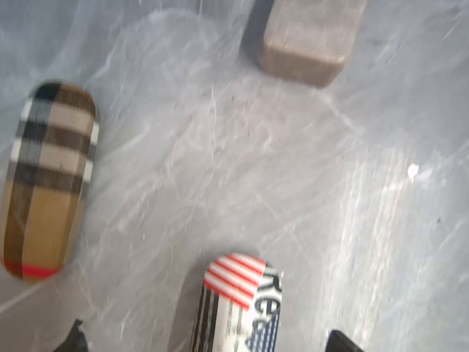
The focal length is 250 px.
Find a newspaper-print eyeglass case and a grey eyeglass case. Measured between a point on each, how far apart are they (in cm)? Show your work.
Newspaper-print eyeglass case: pixel (229, 343), depth ~ 16.7 cm
Grey eyeglass case: pixel (310, 36), depth ~ 18.3 cm
Offset in the image plane ~ 21.6 cm
Depth offset = 18.3 - 16.7 = 1.6 cm
Total distance = sqrt(offset in the image plane**2 + depth offset**2) = sqrt(21.6**2 + 1.6**2) = 21.7 cm
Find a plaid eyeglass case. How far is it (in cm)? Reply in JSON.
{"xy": [47, 180], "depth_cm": 19.7}
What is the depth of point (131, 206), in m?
0.224
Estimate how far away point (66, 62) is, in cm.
24.7
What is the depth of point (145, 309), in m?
0.214
